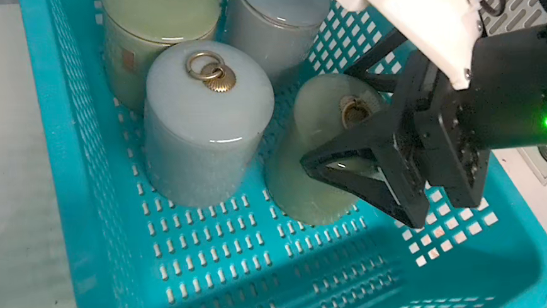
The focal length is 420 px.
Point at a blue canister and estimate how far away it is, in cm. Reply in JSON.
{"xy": [210, 100], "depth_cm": 25.7}
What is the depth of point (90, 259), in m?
0.179
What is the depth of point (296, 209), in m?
0.323
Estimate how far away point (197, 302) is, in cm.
28.6
